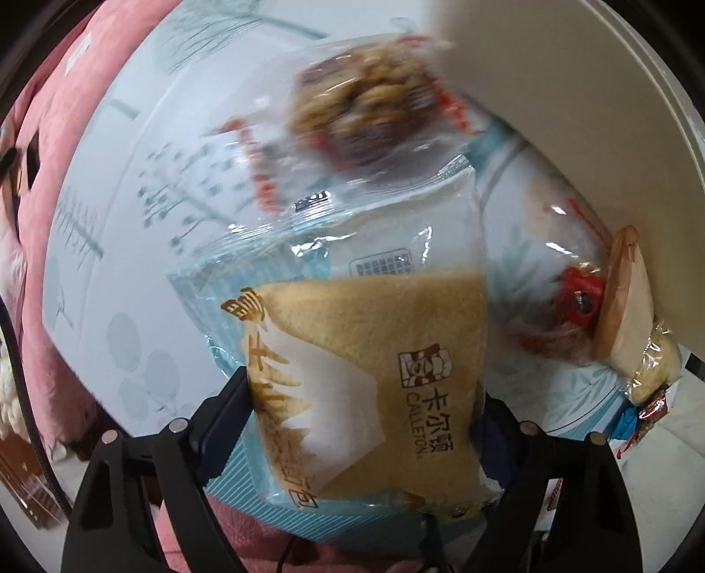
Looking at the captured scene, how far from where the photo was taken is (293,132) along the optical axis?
2.88 inches

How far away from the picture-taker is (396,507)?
0.244 ft

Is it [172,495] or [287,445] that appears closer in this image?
[172,495]

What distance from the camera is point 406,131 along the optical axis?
7.2cm

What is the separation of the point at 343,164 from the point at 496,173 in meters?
0.05

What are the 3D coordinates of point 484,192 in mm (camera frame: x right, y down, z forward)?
(44, -35, 77)

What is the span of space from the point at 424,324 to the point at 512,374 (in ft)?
0.20

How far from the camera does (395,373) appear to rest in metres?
0.07

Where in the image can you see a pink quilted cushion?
(57,146)

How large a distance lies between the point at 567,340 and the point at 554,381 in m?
0.02

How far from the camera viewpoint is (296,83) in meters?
0.07

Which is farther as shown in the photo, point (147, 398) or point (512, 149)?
point (147, 398)

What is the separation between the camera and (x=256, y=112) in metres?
0.07

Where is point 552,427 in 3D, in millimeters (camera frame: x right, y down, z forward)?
(107, 68, 103)

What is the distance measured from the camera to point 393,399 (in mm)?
67

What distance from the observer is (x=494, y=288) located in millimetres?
85

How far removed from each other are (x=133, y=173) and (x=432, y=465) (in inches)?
6.18

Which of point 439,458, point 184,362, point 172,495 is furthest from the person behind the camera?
point 184,362
